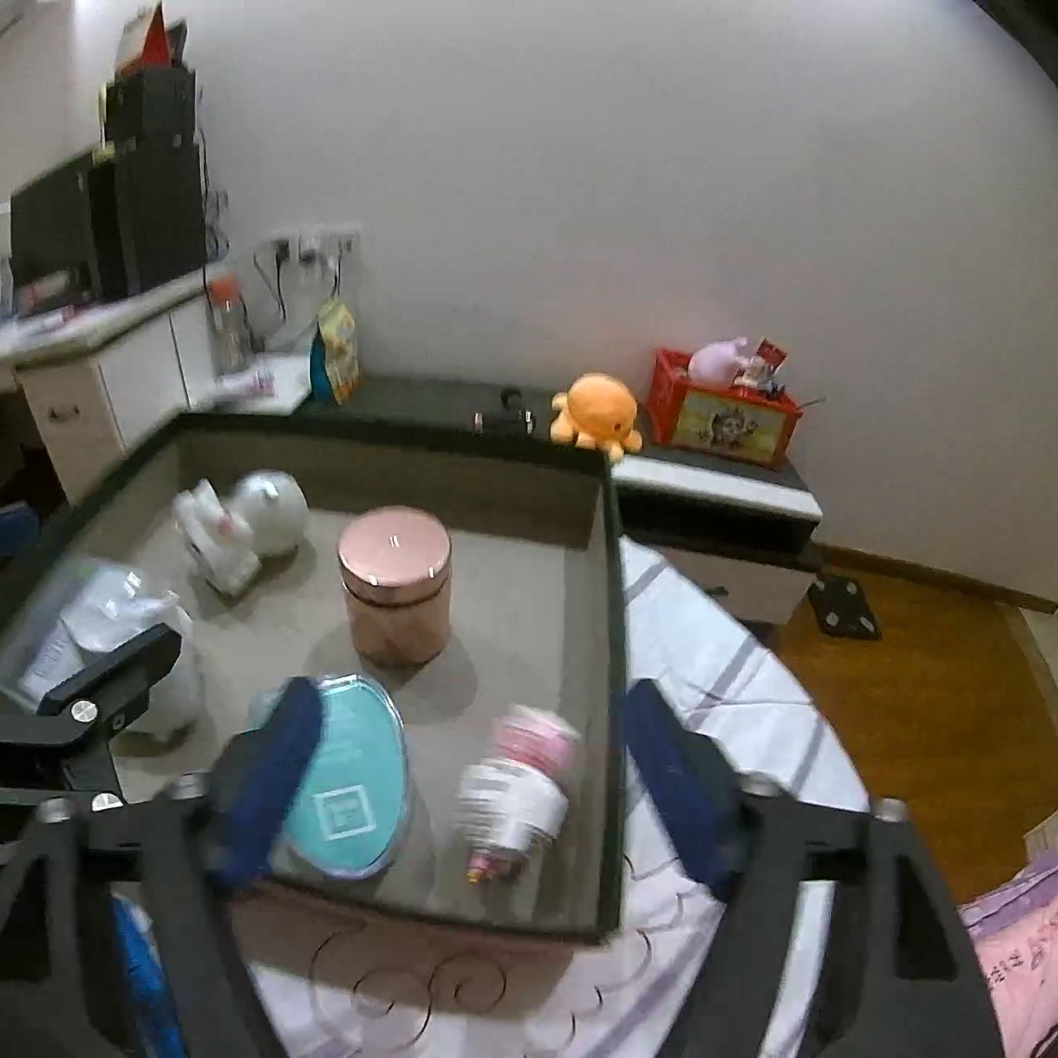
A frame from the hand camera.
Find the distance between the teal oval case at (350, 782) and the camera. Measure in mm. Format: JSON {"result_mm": 139}
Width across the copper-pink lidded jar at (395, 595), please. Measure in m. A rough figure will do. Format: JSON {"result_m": 0.04}
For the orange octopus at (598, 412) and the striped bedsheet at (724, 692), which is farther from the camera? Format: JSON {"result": "orange octopus"}
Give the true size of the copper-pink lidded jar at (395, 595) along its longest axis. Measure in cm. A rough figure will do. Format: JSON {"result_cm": 7}
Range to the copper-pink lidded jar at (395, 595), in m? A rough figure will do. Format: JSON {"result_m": 0.18}
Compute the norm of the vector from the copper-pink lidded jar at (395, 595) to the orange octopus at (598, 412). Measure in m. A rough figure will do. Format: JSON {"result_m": 0.83}
